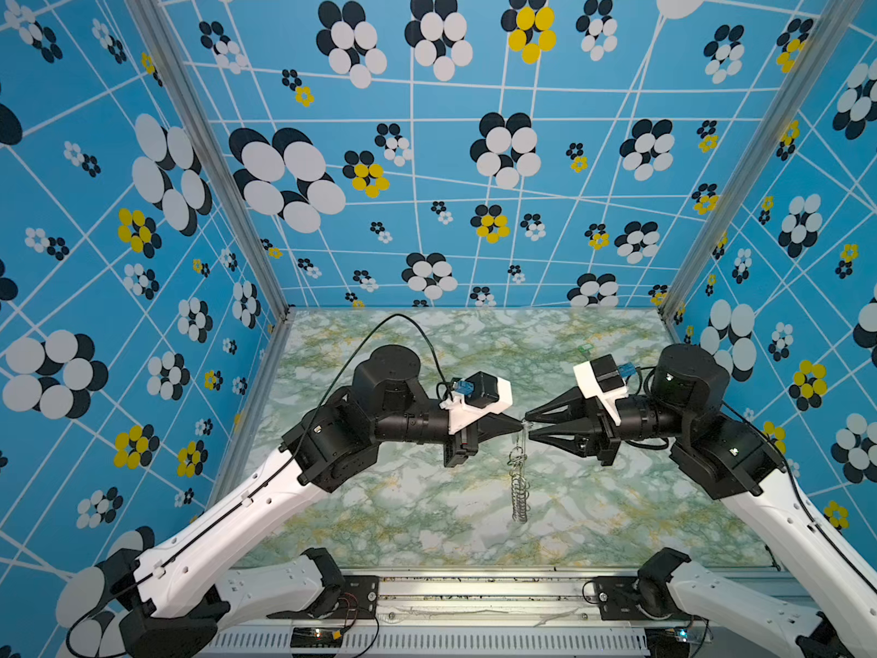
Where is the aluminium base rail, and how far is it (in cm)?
(539, 617), 73.3 cm
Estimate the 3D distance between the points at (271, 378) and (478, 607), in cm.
74.9
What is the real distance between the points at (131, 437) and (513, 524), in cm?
72.7
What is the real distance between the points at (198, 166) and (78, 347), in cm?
47.5
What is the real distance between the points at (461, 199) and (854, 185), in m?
0.736
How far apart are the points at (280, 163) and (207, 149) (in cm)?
14.5
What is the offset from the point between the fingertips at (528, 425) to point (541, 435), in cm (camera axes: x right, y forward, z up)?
1.3, -1.7, -0.9
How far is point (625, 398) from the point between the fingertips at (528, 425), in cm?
12.7
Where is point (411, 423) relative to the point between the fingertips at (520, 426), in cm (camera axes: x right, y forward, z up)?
-14.0, -5.6, 1.5
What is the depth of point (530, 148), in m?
0.902
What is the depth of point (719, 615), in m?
0.563
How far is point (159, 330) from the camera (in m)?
0.758
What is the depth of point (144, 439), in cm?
72.3
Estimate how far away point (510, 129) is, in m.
0.872
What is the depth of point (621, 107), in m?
0.834
